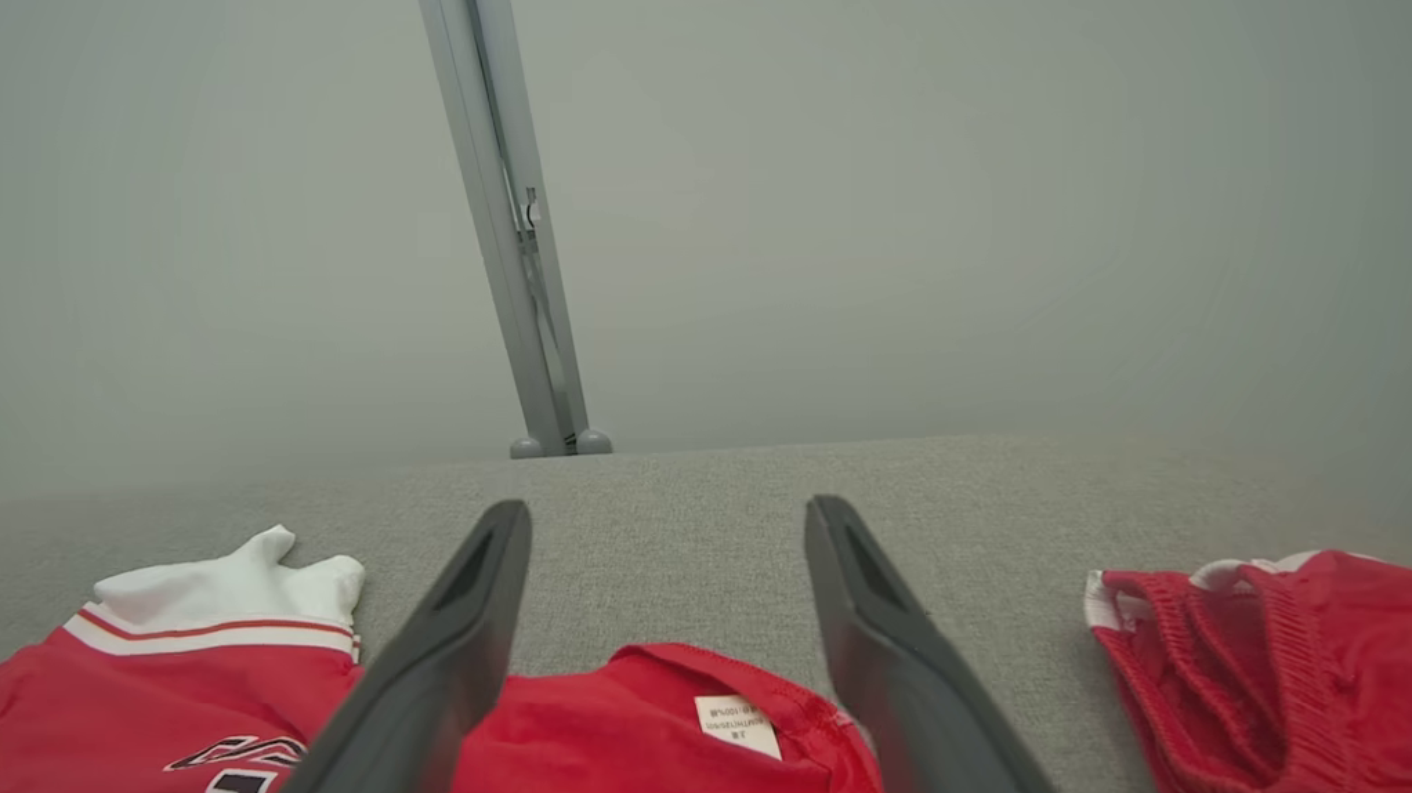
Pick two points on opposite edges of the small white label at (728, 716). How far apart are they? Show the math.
Physical size ~ 2.8 cm
Edge pixels: (697, 706), (774, 733)
Apparent size = sqrt((774 - 697)**2 + (733 - 706)**2) = 82 px
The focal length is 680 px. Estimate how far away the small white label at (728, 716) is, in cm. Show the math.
Depth = focal length * physical size / apparent size = 680 * 2.8 / 82 = 23.2 cm
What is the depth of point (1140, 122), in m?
0.55
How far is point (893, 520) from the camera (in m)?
0.35
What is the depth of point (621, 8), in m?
0.56
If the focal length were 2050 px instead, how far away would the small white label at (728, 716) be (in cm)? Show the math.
Depth = focal length * physical size / apparent size = 2050 * 2.8 / 82 = 70.0 cm
